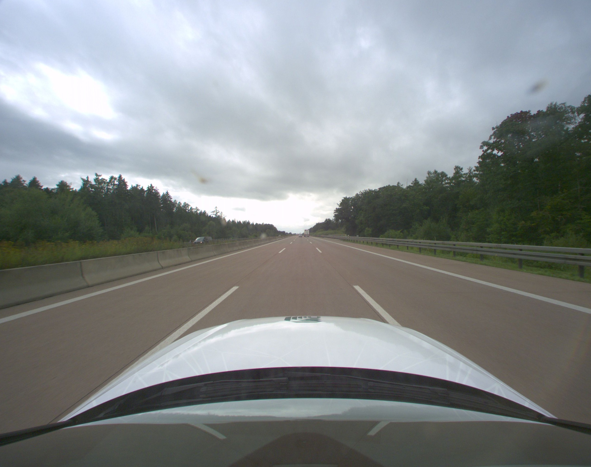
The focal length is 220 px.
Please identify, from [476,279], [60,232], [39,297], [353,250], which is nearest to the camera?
[39,297]

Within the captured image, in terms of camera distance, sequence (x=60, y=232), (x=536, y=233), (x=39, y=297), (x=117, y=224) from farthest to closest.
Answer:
(x=117, y=224), (x=60, y=232), (x=536, y=233), (x=39, y=297)

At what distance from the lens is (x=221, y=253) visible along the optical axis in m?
17.8

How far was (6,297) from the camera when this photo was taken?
16.3 feet

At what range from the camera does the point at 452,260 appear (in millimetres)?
11802

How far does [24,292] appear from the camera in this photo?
529 cm

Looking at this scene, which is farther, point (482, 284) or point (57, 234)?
point (57, 234)

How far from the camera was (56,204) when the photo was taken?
40614mm

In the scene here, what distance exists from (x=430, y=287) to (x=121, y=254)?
10836 mm

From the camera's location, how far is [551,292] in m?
5.45

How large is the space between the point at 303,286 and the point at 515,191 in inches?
1675

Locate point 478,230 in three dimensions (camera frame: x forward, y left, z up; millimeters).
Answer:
(45041, -36413, 286)

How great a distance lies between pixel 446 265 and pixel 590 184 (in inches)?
1567

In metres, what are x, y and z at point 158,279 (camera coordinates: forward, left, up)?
(7.68, 4.90, -1.64)

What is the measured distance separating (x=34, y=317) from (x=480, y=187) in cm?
9321

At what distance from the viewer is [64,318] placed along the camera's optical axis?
419 cm

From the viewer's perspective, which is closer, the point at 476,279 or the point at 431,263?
the point at 476,279

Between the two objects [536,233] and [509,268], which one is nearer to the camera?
[509,268]

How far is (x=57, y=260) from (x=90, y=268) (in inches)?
33.5

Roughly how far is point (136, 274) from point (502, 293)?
11837 mm

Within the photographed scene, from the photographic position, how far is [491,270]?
8660 millimetres

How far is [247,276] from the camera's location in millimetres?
8066

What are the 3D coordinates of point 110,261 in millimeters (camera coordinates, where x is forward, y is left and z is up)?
(7760, 6624, -1023)
